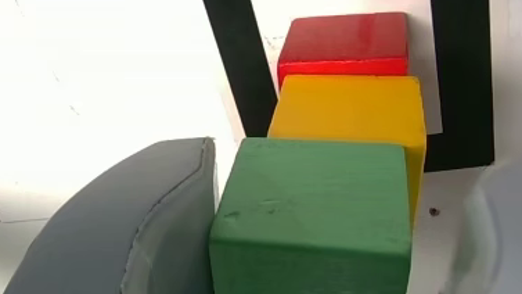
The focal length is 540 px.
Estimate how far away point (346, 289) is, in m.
0.104
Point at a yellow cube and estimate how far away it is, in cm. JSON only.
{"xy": [328, 108], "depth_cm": 15.3}
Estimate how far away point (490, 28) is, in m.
0.186
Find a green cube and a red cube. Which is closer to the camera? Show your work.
Green cube: pixel (310, 233), depth ~ 10.4 cm
Red cube: pixel (334, 43), depth ~ 17.8 cm
Compare the depths: 10.4 < 17.8
Answer: green cube
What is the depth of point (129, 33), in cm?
22.2
